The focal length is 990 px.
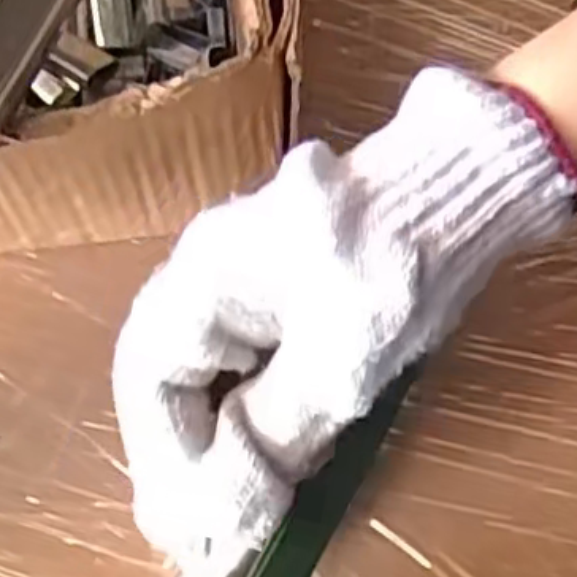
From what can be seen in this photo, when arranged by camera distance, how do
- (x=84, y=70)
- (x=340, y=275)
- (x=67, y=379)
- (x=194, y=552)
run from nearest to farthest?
(x=340, y=275)
(x=194, y=552)
(x=67, y=379)
(x=84, y=70)

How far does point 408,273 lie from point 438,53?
0.21m

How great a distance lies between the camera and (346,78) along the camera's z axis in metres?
0.43

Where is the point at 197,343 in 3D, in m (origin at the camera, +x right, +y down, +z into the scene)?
(-0.025, 0.015, 0.269)

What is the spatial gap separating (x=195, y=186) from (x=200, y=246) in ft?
0.25

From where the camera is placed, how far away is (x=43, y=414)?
34.9cm

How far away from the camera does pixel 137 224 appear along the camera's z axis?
382mm

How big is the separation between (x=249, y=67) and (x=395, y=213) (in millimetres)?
86

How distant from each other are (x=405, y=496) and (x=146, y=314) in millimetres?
106

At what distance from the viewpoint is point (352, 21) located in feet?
1.49

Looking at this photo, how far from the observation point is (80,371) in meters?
0.36

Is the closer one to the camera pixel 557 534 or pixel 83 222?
pixel 557 534

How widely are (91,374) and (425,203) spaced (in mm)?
152

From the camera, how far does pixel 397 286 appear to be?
0.26 metres

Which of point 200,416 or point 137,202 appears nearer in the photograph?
point 200,416

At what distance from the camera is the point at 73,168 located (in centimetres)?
33.8

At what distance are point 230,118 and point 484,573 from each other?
0.17m

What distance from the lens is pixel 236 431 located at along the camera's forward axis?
276 mm

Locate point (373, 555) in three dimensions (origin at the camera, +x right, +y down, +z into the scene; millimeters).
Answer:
(27, 85, 315)

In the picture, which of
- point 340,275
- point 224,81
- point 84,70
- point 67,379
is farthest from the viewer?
point 84,70

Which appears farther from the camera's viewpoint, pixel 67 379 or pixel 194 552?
pixel 67 379

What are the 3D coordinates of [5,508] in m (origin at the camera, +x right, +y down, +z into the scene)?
(-0.095, 0.073, 0.330)

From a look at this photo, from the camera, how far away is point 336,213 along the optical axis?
0.26 metres
